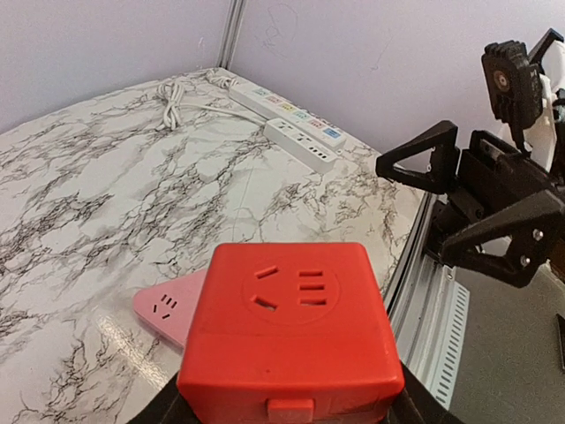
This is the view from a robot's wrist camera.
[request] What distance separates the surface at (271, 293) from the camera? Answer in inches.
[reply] 3.5 in.
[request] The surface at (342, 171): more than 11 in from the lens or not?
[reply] Yes.
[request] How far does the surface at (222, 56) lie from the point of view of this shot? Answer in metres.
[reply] 0.840 m.
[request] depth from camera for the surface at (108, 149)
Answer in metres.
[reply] 0.438 m.
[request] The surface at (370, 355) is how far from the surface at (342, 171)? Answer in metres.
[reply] 0.547 m.
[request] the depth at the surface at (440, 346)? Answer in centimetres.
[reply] 35.6 cm.
